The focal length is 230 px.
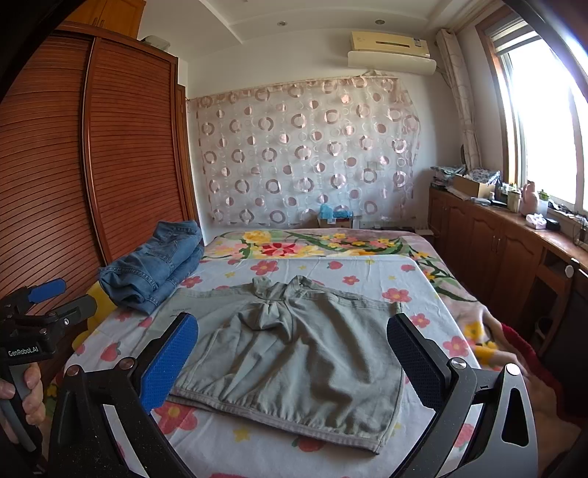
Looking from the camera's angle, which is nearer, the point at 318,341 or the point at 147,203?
the point at 318,341

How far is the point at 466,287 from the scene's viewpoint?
1153mm

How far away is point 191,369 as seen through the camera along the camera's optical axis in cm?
19.5

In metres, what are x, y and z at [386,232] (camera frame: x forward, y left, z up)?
(1.299, -0.569, 0.130)

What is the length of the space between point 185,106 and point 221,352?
7.435 ft

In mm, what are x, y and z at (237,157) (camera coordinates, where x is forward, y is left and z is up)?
(1813, 464, 824)

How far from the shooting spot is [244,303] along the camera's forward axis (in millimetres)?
315

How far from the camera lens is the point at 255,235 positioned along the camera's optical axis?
1339mm

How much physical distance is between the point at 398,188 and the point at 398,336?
6.156ft

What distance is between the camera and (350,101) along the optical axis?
4.895ft

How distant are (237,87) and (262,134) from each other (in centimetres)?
53.6

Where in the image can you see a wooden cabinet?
[506,250]

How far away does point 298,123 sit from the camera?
5.372 ft

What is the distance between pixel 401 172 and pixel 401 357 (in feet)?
6.196

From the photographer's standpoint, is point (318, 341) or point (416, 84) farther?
point (416, 84)

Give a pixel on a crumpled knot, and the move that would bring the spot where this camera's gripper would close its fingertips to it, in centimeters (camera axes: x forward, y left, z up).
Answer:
(272, 305), offset (15.7, 2.6, -2.9)

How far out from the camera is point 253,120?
5.481 ft

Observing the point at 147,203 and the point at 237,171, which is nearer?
the point at 147,203

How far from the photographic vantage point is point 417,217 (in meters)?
1.746
